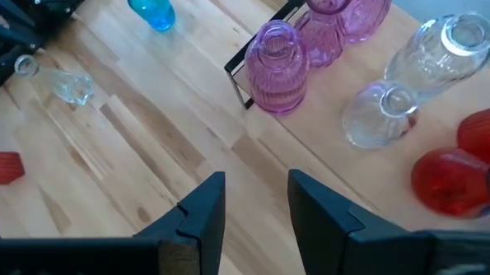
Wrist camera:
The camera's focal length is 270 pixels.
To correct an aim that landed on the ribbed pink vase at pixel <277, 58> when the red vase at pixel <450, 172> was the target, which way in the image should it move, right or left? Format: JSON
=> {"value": "right"}
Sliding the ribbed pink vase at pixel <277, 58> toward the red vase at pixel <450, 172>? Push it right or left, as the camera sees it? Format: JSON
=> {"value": "right"}
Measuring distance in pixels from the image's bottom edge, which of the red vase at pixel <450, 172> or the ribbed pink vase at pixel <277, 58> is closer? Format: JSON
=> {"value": "the red vase"}
